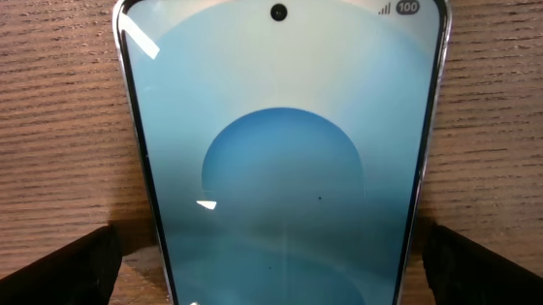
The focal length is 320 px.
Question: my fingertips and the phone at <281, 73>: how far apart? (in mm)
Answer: 52

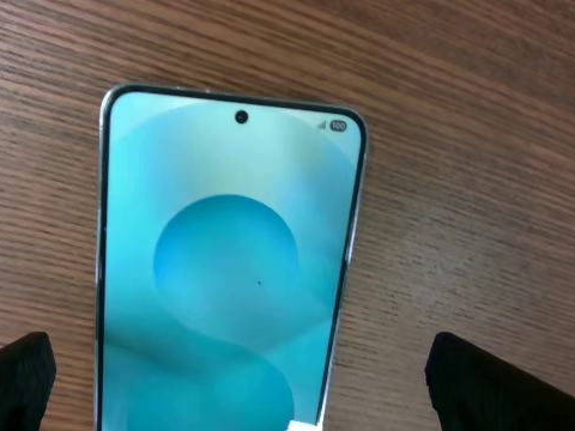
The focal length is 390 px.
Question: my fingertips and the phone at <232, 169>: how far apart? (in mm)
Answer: 48

